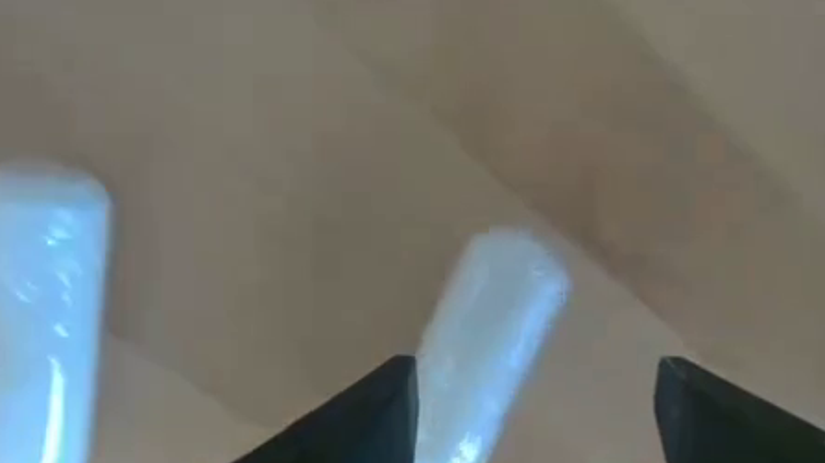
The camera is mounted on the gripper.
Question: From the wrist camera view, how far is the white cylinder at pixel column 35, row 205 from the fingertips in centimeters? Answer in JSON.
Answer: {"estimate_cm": 10.7}

